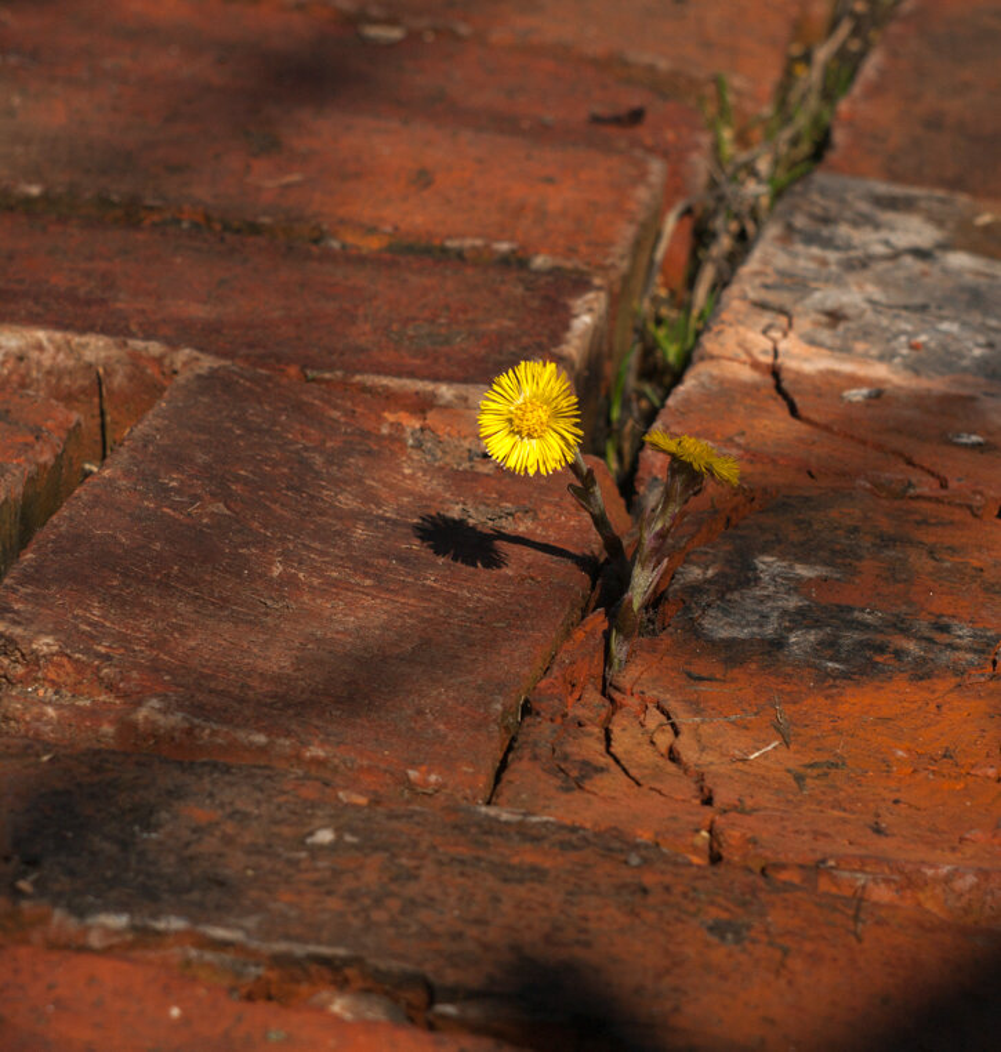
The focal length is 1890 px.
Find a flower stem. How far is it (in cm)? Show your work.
Position in the image: (649, 563)
Edges: (605, 682), (685, 464)
Apparent span = √((685 − 605)² + (682 − 464)²) = 232 px
Physical span ≈ 4.8 cm
Distance from the camera = focal length × physical span / apparent span = 1890 × 4.8 / 232 = 39.1 cm
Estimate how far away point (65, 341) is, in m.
0.477
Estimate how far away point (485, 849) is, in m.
0.347
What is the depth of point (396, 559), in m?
0.422
